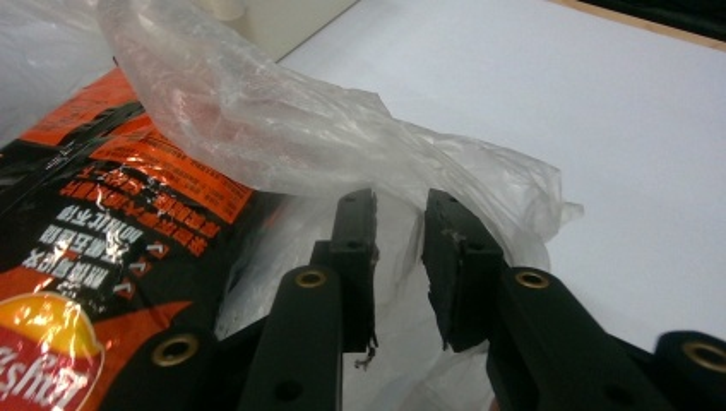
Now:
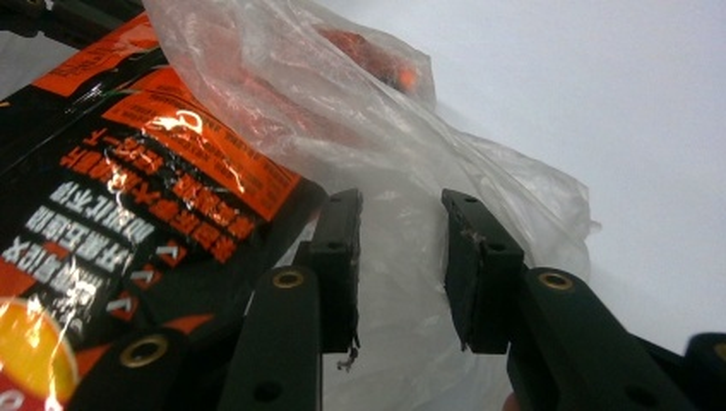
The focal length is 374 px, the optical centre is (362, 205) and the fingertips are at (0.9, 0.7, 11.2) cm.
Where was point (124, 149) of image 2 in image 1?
[112, 178]
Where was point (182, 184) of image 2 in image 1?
[160, 200]
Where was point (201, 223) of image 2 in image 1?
[178, 227]
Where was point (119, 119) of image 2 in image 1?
[104, 157]
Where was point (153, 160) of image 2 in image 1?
[136, 184]
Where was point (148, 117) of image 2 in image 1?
[128, 153]
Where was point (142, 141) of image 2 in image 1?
[126, 171]
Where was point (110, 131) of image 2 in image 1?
[98, 166]
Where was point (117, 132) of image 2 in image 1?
[104, 167]
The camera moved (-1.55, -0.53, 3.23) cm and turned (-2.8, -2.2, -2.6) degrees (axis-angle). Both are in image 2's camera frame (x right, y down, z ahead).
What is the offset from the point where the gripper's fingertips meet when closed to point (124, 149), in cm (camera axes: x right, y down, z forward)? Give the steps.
Same point in image 1: (112, 178)
Lens distortion: small
Without the rotation = (112, 178) rotated by (2.8, 2.2, 2.6) degrees = (133, 150)
Shift in x = 133 - 124 = 9 px, too small to triangulate
Depth by eye ≈ 12.0 cm
Right of the camera = (x - centre x) × depth / focal length = (124 - 362) × 12.0 / 374 = -7.6 cm
Down from the camera = (y - centre y) × depth / focal length = (149 - 205) × 12.0 / 374 = -1.8 cm
Offset = (right, down, depth) - fingertips = (-7.6, -1.8, 12.0) - (0.9, 0.7, 11.2) = (-8.5, -2.5, 0.8) cm
Between the fingers? no
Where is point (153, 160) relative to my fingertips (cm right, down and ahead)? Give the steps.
Same point in image 1: (136, 184)
Lens distortion: small
Without the rotation = (136, 184) rotated by (2.8, 2.2, 2.6) degrees = (156, 157)
Shift in x = 156 - 153 = 3 px, too small to triangulate
Depth by eye ≈ 12.1 cm
Right of the camera = (x - centre x) × depth / focal length = (153 - 362) × 12.1 / 374 = -6.8 cm
Down from the camera = (y - centre y) × depth / focal length = (160 - 205) × 12.1 / 374 = -1.5 cm
Offset = (right, down, depth) - fingertips = (-6.8, -1.5, 12.1) - (0.9, 0.7, 11.2) = (-7.7, -2.2, 0.9) cm
Between the fingers? no
